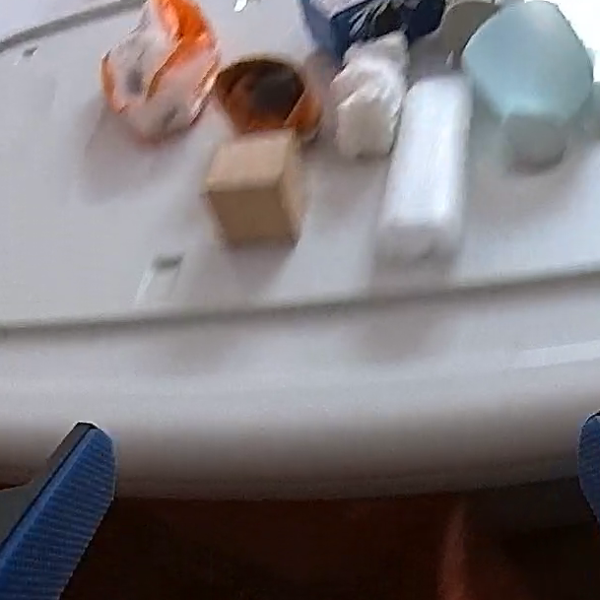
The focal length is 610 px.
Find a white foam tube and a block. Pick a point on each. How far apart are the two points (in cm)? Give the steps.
White foam tube: pixel (426, 188), depth ≈ 24.2 cm
Block: pixel (255, 197), depth ≈ 24.9 cm
Difference across the image ≈ 7.0 cm
Depth difference = 24.9 − 24.2 = 0.7 cm
Straight-line distance = √(difference across the image² + depth difference²) = √(7.0² + 0.7²) = 7.0 cm
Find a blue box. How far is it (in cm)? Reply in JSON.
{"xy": [409, 6], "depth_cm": 34.1}
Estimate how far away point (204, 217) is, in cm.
29.1
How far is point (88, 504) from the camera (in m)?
0.094
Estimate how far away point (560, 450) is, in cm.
18.6
